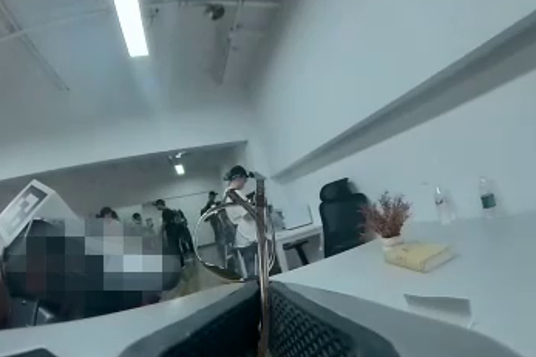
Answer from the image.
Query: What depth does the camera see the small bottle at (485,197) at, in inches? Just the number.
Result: 33.4
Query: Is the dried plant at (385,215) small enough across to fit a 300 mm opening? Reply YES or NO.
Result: YES
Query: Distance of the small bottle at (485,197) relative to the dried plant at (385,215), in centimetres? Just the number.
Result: 53.0
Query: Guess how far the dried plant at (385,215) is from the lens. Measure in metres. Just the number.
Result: 0.904
